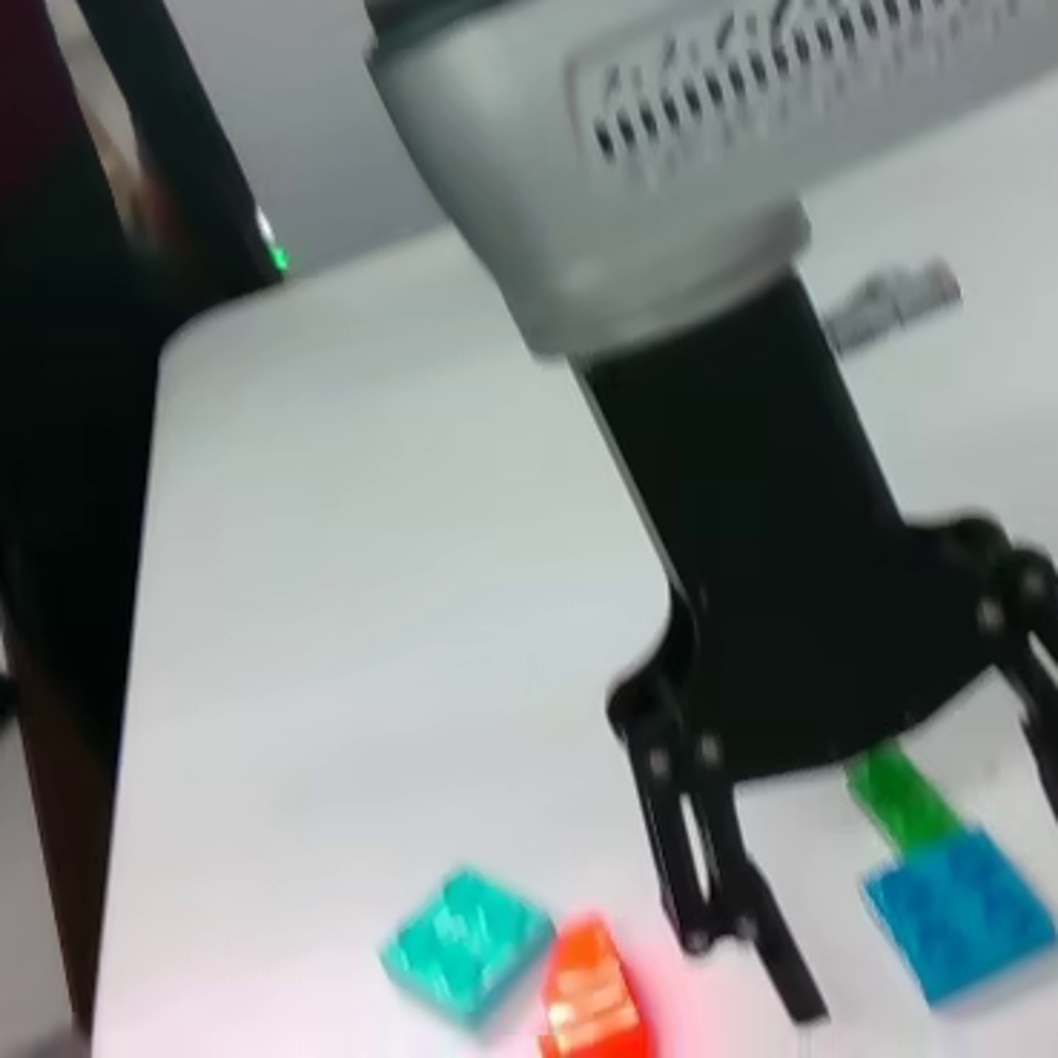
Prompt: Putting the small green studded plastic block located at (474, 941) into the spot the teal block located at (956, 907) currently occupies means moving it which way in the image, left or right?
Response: Right.

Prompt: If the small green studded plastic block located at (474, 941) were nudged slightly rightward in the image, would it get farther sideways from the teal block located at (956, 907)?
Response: No.

